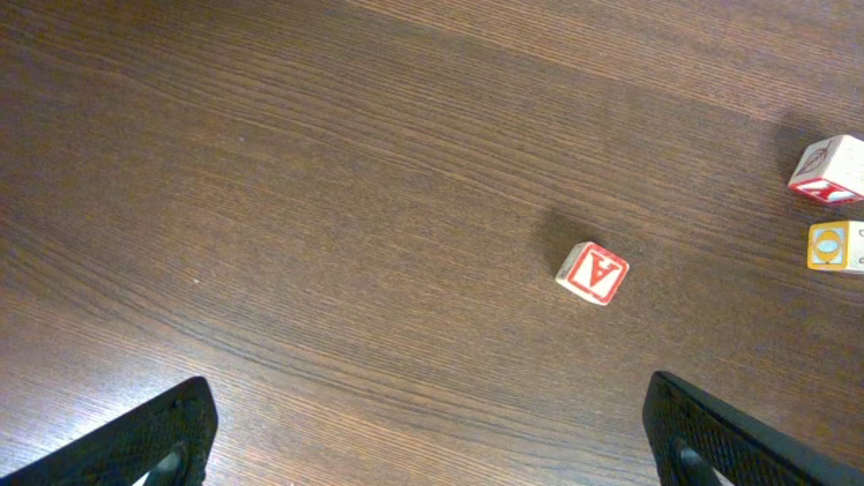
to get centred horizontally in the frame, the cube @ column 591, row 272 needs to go left.
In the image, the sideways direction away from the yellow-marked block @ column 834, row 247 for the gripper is left.
